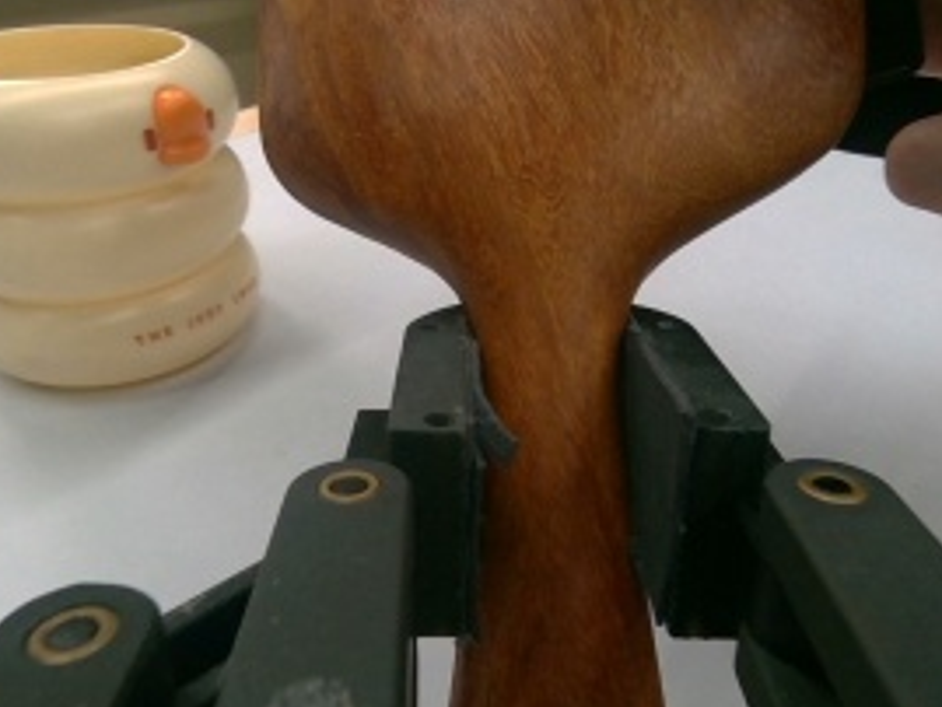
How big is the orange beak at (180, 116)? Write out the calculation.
Real size ≈ 2.1 cm
Endpoints: (180, 89), (180, 162)
Size in pixels = 162 - 89 = 73 px
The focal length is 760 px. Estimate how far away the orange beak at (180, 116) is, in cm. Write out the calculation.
Distance = focal length × real size / size in pixels = 760 × 2.1 / 73 = 21.9 cm
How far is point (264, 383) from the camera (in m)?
0.262
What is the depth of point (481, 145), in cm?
8.3
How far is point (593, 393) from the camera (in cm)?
8.3
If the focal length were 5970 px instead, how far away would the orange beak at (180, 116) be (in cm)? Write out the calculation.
Distance = focal length × real size / size in pixels = 5970 × 2.1 / 73 = 171.7 cm
